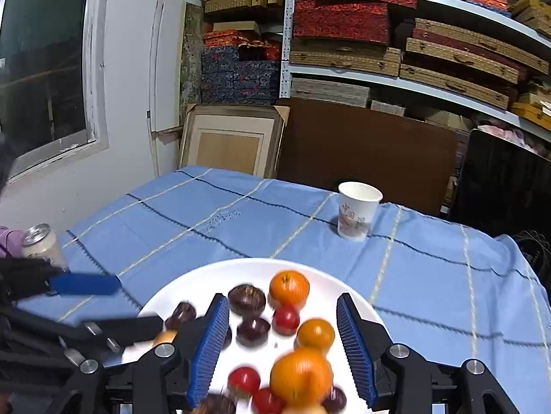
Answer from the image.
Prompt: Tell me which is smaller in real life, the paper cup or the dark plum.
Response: dark plum

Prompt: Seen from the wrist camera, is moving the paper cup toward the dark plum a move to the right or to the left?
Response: left

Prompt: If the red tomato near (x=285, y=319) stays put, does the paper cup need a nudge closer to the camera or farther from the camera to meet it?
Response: closer

